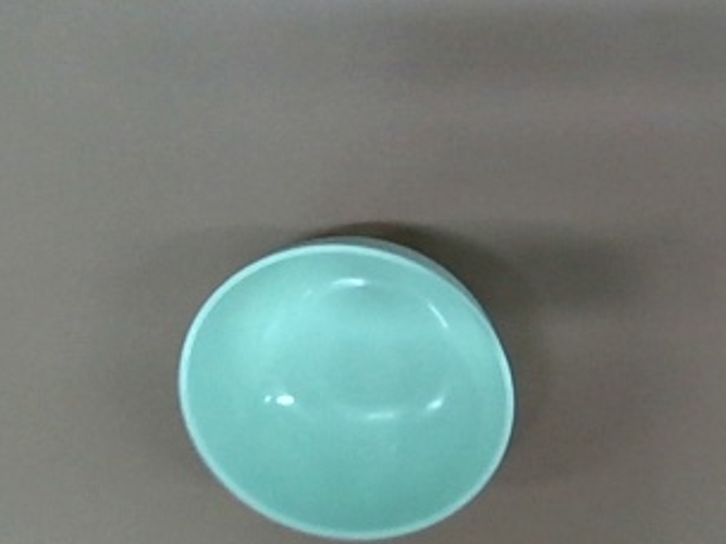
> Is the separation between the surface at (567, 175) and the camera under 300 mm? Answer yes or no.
no
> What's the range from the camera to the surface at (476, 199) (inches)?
about 15.5 in
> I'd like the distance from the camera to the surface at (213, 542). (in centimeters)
about 48.4 cm
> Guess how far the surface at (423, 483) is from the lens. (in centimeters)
about 40.6 cm
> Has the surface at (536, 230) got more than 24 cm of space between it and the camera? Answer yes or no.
yes
